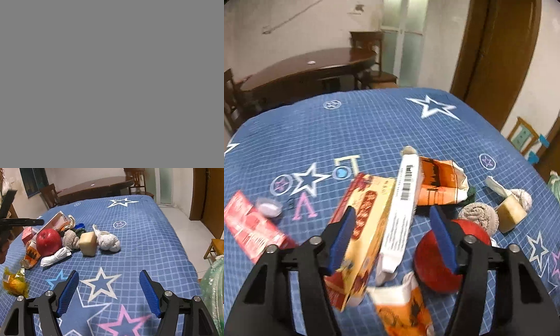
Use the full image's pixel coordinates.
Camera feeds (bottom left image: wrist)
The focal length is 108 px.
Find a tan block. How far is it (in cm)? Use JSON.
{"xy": [88, 243], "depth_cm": 21.4}
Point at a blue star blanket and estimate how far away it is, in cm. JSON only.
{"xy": [144, 236], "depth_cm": 25.6}
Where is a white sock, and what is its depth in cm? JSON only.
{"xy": [55, 258], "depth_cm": 23.4}
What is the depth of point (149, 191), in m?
2.007
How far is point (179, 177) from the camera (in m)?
1.573
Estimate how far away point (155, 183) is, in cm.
186.9
